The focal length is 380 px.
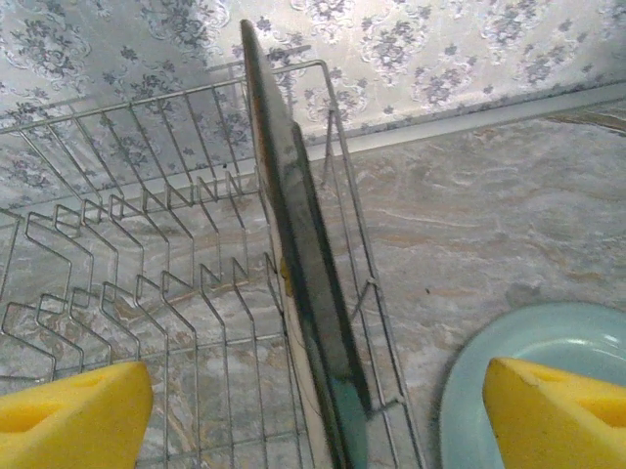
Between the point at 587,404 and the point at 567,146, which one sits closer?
the point at 587,404

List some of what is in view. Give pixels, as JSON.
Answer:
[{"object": "square plate", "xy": [304, 294]}]

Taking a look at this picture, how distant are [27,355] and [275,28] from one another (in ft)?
1.244

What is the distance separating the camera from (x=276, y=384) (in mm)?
329

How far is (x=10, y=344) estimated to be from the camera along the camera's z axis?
36.8 centimetres

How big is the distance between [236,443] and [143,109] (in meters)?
0.317

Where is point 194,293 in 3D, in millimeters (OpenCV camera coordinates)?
(-118, 57, 373)

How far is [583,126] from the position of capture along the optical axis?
16.37 inches

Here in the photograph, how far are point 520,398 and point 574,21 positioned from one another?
43.7 centimetres

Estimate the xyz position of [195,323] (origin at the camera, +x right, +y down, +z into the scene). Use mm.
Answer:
(-113, 84, 360)

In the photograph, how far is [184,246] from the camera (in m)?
0.397

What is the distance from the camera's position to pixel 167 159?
0.435m

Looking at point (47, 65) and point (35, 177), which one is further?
point (35, 177)

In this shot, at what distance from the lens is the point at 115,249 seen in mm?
400

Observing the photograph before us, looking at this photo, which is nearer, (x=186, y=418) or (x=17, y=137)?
(x=186, y=418)

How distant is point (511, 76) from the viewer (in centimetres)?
42.1

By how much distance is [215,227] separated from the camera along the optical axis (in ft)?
1.316

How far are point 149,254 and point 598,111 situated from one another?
0.514 m
